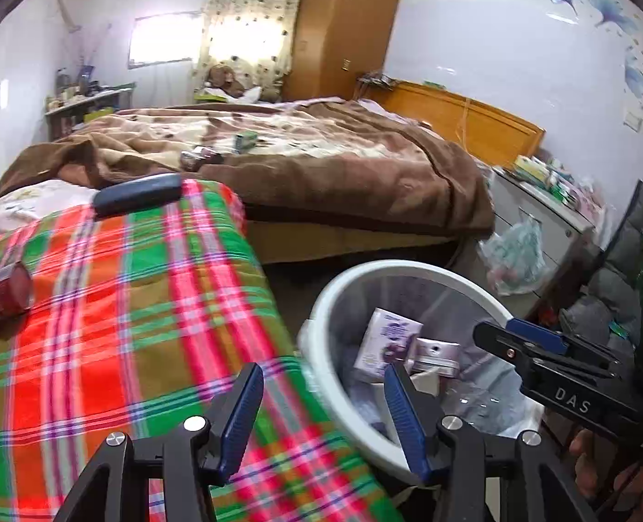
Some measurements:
Question: I need to know which of the surface at 422,269 and the purple carton located at 386,345 is farther from the camera. Reply in plain English.
Answer: The surface at 422,269 is the farther one.

Question: When you look at this photo, can you tell me which of the two, the brown blanket located at 329,169 or the dark case located at 138,193, is positioned farther away from the camera that took it? Reply in plain English.
Answer: the brown blanket

Question: From the camera's point of view, is the plaid cloth located at 122,317 or the green box located at 247,139 farther away? Reply in plain English.
Answer: The green box is further.

Question: What distance separates the purple carton located at 386,345 from the brown blanket located at 329,169? Report lengths in centimetres. Reply in plain English.
Answer: Roughly 53.4 cm in a straight line.

Question: Which one is less deep in the scene, the surface at 321,418 or the white trash bin located at 320,321? Reply in plain English.
Answer: the surface at 321,418

